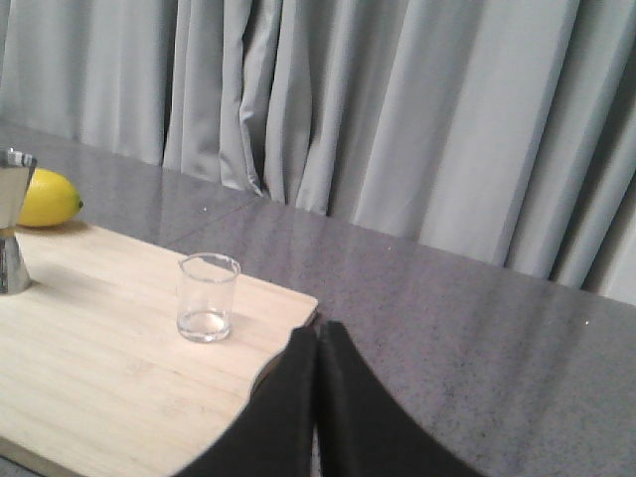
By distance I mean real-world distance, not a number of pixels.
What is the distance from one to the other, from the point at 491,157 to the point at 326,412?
0.695m

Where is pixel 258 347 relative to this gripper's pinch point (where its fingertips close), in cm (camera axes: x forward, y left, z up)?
(29.2, 5.3, -6.9)

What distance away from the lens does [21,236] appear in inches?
19.90

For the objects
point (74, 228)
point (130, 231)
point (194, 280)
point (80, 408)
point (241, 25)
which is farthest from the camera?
point (241, 25)

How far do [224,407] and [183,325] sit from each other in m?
0.092

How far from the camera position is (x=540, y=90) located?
67.2 centimetres

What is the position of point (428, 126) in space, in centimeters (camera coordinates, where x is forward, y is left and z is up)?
(74.6, -16.4, 15.5)

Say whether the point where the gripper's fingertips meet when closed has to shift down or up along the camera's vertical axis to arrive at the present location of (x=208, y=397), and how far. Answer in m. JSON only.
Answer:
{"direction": "down", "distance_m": 0.087}

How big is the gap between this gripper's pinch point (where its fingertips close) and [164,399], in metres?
0.252

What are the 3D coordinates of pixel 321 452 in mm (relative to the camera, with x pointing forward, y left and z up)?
(99, 0, -45)

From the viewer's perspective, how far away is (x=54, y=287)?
1.414 feet

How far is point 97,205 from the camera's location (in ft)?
2.204

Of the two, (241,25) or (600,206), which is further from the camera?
(241,25)

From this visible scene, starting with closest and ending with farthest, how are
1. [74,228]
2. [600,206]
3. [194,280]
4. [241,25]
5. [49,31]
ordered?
[194,280] → [74,228] → [600,206] → [241,25] → [49,31]

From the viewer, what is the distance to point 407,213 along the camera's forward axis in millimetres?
794

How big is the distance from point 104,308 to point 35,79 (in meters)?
0.710

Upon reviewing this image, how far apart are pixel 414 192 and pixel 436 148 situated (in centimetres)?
7.6

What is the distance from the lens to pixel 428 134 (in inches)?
29.56

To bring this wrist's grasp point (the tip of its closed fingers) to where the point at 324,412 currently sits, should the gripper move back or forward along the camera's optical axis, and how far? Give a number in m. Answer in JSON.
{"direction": "back", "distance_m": 0.024}

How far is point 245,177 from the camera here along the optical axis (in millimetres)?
849

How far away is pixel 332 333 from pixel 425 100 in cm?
67.7

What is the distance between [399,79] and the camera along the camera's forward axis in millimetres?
719

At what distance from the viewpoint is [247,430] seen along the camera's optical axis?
0.236 feet

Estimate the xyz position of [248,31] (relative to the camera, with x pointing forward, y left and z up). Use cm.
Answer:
(77.0, 11.4, 30.9)

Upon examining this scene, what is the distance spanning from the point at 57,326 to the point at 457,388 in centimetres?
34.1

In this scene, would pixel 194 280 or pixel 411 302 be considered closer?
pixel 194 280

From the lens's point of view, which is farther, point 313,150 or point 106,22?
point 106,22
